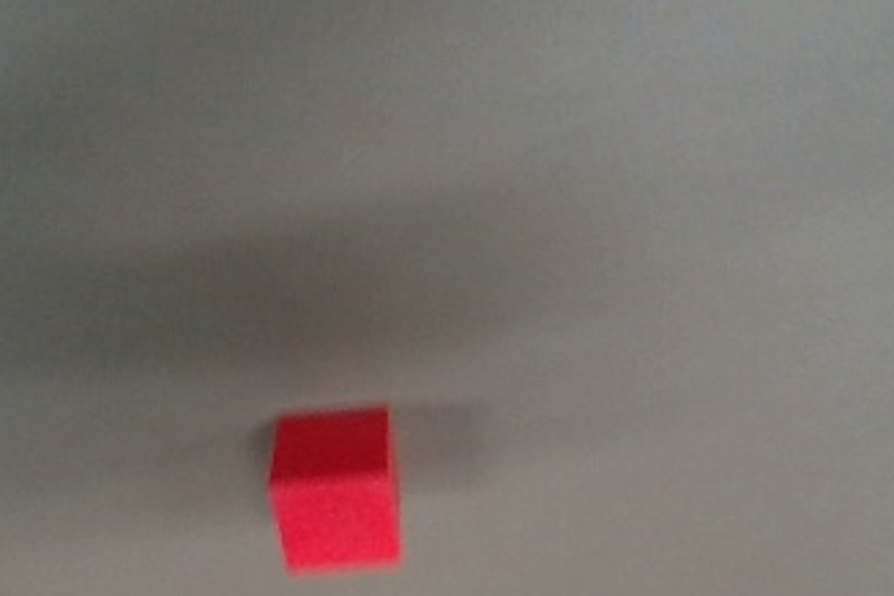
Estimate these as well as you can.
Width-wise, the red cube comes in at 0.036 m.
